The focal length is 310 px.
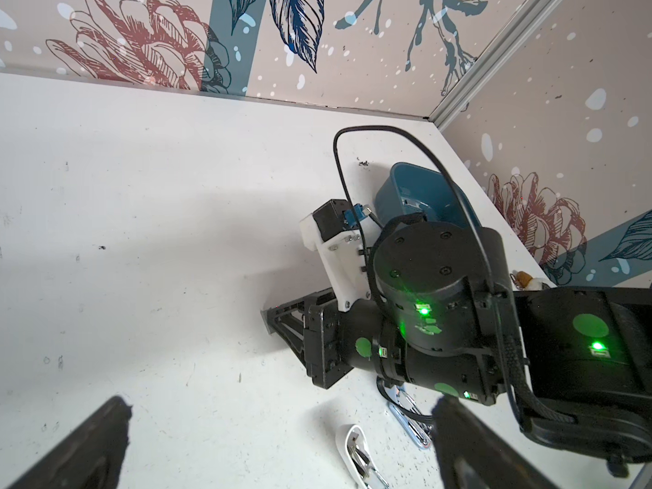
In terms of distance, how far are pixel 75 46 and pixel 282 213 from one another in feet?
1.21

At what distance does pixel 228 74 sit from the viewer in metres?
0.53

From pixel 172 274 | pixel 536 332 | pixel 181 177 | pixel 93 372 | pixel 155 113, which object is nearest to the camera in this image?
pixel 536 332

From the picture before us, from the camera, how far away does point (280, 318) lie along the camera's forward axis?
32.4cm

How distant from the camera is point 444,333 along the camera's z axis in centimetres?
19.1

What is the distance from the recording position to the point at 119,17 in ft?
1.26

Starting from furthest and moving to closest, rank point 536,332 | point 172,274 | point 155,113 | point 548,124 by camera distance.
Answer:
1. point 548,124
2. point 155,113
3. point 172,274
4. point 536,332

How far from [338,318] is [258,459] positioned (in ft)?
0.47

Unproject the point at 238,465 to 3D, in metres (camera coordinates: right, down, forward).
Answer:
(-0.079, 0.182, 0.269)

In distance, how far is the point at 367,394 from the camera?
0.37m

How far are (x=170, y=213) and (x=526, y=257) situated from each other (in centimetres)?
69.3

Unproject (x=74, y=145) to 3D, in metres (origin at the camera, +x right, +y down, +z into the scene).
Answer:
(-0.308, -0.113, 0.331)

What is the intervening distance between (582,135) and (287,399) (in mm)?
730

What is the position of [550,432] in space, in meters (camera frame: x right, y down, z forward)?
(0.118, 0.095, 0.191)

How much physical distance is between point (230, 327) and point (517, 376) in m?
0.25

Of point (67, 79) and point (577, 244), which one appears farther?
point (577, 244)

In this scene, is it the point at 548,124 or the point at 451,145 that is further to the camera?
the point at 451,145

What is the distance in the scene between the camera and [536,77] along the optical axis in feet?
2.39

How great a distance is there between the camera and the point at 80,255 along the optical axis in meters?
0.28

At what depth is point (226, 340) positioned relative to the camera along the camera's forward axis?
315mm

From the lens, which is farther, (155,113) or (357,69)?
(357,69)

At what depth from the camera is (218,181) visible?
1.358ft

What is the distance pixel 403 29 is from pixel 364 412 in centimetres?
64.6
